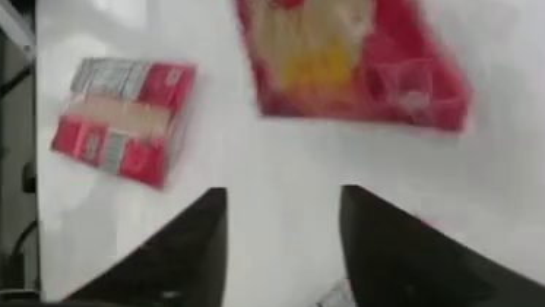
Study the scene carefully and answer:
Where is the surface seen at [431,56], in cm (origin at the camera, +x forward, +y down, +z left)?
(16.5, -3.4, -5.4)

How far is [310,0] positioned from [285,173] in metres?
0.156

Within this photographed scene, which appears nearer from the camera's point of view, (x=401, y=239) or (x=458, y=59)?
(x=401, y=239)

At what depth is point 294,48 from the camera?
0.198 m

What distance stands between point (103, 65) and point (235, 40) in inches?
6.27

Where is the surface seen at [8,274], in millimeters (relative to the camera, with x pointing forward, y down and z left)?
(440, 116, 254)

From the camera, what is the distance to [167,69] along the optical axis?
40.2 centimetres

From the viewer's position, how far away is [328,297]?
0.278 metres

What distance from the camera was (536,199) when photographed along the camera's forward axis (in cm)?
24.0

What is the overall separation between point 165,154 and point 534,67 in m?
0.255

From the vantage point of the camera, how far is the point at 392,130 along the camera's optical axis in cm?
28.8

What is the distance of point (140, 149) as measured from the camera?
0.388 metres

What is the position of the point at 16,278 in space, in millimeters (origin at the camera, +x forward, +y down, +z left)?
(437, 119, 243)

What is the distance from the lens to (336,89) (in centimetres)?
19.1

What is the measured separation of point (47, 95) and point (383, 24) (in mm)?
451

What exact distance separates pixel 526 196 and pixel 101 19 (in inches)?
16.84

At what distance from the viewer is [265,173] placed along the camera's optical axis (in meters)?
0.330

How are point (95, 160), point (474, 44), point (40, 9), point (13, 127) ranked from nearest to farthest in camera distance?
point (474, 44)
point (95, 160)
point (40, 9)
point (13, 127)

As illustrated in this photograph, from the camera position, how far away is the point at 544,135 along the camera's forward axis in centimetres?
24.5

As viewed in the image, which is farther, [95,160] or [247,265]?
[95,160]

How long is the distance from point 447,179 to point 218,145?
0.166 m

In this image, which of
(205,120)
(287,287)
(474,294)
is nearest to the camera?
(474,294)
